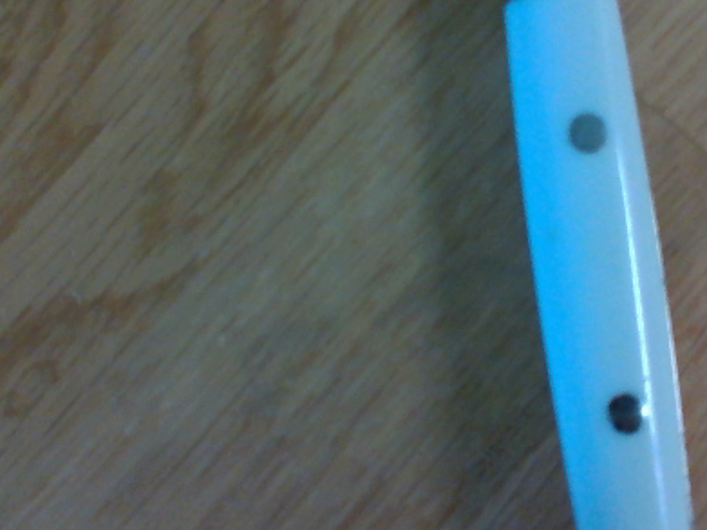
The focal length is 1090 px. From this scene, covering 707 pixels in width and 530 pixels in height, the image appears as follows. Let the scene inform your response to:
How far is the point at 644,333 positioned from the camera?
0.433 feet

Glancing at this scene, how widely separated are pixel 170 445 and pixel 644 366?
6.5cm

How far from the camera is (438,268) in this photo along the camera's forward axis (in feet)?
0.500

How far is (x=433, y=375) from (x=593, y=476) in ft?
0.092

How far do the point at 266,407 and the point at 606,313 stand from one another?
49mm

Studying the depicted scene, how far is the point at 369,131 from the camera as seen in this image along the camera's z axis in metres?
0.154

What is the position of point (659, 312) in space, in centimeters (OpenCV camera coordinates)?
(3.7, 0.6, 13.3)

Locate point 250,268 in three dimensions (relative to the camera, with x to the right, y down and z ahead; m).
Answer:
(-0.014, 0.001, 0.153)

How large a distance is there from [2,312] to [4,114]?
1.10 inches

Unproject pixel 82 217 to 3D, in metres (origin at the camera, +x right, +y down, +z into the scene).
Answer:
(-0.038, -0.007, 0.155)

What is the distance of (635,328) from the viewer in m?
0.132

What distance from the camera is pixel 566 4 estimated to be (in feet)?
0.444

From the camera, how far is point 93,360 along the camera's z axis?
154 millimetres

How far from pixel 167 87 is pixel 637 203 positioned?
67mm

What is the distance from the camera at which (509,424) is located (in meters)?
0.151

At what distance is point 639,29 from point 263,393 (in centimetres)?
7.3

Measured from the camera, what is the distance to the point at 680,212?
0.151 m

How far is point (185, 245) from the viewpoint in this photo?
154 millimetres
